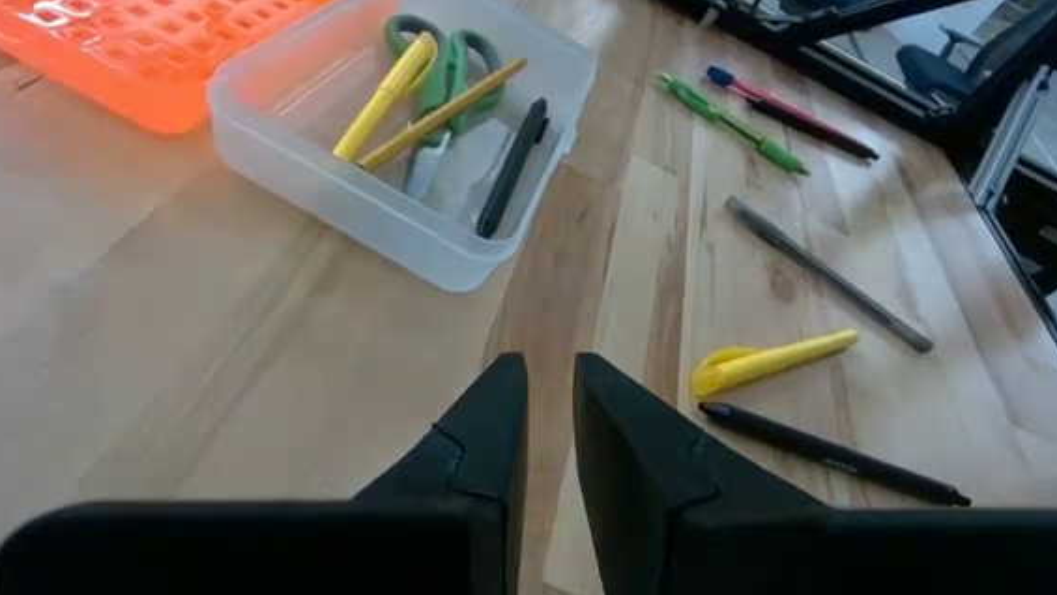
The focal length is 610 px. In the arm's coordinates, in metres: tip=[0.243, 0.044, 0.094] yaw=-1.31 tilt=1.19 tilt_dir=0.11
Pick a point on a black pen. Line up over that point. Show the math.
Black pen: at (513, 165)
Spot straight below the gripper: (415, 586)
Offset right in the image ≈ 0.024 m
Offset up in the image ≈ 0.204 m
Image right, in the arm's axes = (cos(yaw), sin(yaw)) = (cos(-1.31), sin(-1.31)) = (0.258, -0.966)
Image up, in the arm's axes = (-sin(yaw), cos(yaw)) = (0.966, 0.258)
Move = offset right * image right + offset up * image up = 0.024 * (0.258, -0.966) + 0.204 * (0.966, 0.258) = (0.203, 0.029) m
Goal = tip + move = (0.243, 0.044) + (0.203, 0.029) = (0.446, 0.073) m
Distance to move = sqrt(0.203^2 + 0.029^2) = 0.205 m
Lined up to begin with (within 0.02 m)? 0.205 >= 0.02, so no
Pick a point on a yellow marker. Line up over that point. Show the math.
Yellow marker: at (384, 98)
Spot straight below the gripper: (415, 586)
Offset right in the image ≈ -0.047 m
Offset up in the image ≈ 0.208 m
Image right, in the arm's axes = (cos(yaw), sin(yaw)) = (cos(-1.31), sin(-1.31)) = (0.258, -0.966)
Image up, in the arm's axes = (-sin(yaw), cos(yaw)) = (0.966, 0.258)
Move = offset right * image right + offset up * image up = -0.047 * (0.258, -0.966) + 0.208 * (0.966, 0.258) = (0.189, 0.099) m
Goal = tip + move = (0.243, 0.044) + (0.189, 0.099) = (0.432, 0.143) m
Distance to move = sqrt(0.189^2 + 0.099^2) = 0.213 m
Lined up to begin with (within 0.02 m)? 0.213 >= 0.02, so no
